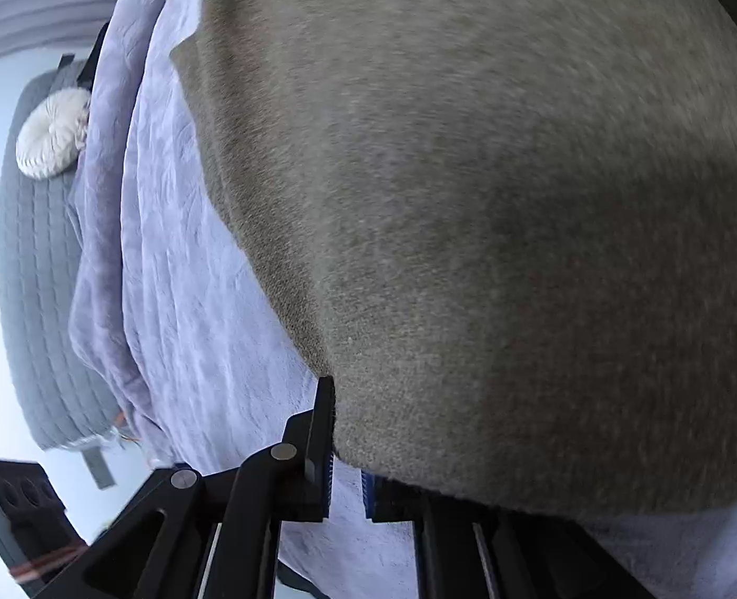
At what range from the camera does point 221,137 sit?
0.113m

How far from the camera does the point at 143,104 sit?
24.3 centimetres

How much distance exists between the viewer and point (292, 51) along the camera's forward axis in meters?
0.093

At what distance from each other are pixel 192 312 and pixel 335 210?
171 millimetres

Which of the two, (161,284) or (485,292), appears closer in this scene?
(485,292)

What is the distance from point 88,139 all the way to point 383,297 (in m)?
0.480

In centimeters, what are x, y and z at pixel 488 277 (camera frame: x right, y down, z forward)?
(2.6, -0.5, 6.5)

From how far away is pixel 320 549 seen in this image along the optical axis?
0.170 m

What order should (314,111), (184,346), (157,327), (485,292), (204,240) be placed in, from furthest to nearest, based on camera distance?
(157,327)
(184,346)
(204,240)
(314,111)
(485,292)

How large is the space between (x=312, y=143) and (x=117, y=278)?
445 mm

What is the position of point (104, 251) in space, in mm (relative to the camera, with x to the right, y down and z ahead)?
(-370, -71, 342)

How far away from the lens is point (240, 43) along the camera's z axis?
10.9cm

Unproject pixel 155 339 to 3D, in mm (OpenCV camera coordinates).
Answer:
(-256, 48, 328)

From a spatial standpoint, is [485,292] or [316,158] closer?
[485,292]

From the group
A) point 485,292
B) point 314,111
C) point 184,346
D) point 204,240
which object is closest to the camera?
point 485,292

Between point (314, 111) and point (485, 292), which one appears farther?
point (314, 111)

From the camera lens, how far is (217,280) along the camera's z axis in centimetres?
17.4

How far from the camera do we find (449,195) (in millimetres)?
68

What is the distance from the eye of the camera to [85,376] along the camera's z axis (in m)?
0.770

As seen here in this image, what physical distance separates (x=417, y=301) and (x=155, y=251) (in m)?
0.280

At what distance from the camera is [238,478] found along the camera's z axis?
0.210 ft

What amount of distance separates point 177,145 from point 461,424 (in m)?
0.238

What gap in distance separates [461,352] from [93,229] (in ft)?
1.622
